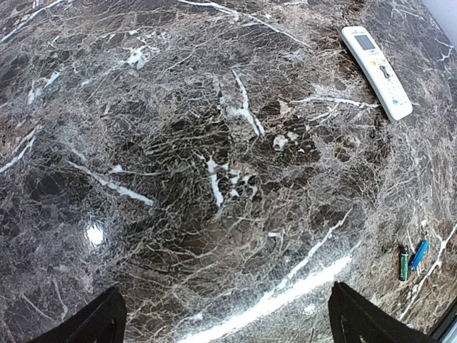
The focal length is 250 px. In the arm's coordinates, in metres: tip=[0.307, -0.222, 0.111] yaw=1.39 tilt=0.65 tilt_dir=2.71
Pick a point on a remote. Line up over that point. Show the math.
Remote: pixel (375, 66)
Spot straight below the gripper: (204, 265)
Error right in the image ≈ 0.196 m
Error up in the image ≈ 0.205 m
Image right, in the arm's axes = (cos(yaw), sin(yaw)) = (cos(1.39), sin(1.39)) = (0.180, 0.984)
Image up, in the arm's axes = (-sin(yaw), cos(yaw)) = (-0.984, 0.180)
Move = error right · image right + error up · image up = 0.196 · (0.180, 0.984) + 0.205 · (-0.984, 0.180) = (-0.166, 0.230) m
Goal = tip + move = (0.307, -0.222) + (-0.166, 0.230) = (0.141, 0.008) m
Distance to move = √((-0.166)² + 0.230²) = 0.284 m
Lined up before moving (within 0.02 m)? 0.284 ≥ 0.02, so no
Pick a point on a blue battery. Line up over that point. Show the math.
Blue battery: pixel (419, 255)
Spot straight below the gripper: (204, 265)
Error right in the image ≈ 0.254 m
Error up in the image ≈ -0.022 m (measured parallel to the ground, though from here the point appears above the landing spot)
Image right, in the arm's axes = (cos(yaw), sin(yaw)) = (cos(1.39), sin(1.39)) = (0.180, 0.984)
Image up, in the arm's axes = (-sin(yaw), cos(yaw)) = (-0.984, 0.180)
Move = error right · image right + error up · image up = 0.254 · (0.180, 0.984) + (-0.022) · (-0.984, 0.180) = (0.067, 0.246) m
Goal = tip + move = (0.307, -0.222) + (0.067, 0.246) = (0.374, 0.024) m
Distance to move = √(0.067² + 0.246²) = 0.255 m
Lined up before moving (within 0.02 m)? 0.255 ≥ 0.02, so no
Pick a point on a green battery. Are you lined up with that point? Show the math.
Green battery: pixel (403, 257)
Spot straight below the gripper: (204, 265)
Error right in the image ≈ 0.221 m
Error up in the image ≈ -0.018 m (measured parallel to the ground, though from here the point appears above the landing spot)
Image right, in the arm's axes = (cos(yaw), sin(yaw)) = (cos(1.39), sin(1.39)) = (0.180, 0.984)
Image up, in the arm's axes = (-sin(yaw), cos(yaw)) = (-0.984, 0.180)
Move = error right · image right + error up · image up = 0.221 · (0.180, 0.984) + (-0.018) · (-0.984, 0.180) = (0.057, 0.214) m
Goal = tip + move = (0.307, -0.222) + (0.057, 0.214) = (0.364, -0.008) m
Distance to move = √(0.057² + 0.214²) = 0.221 m
Lined up (within 0.02 m)? 0.221 ≥ 0.02, so no
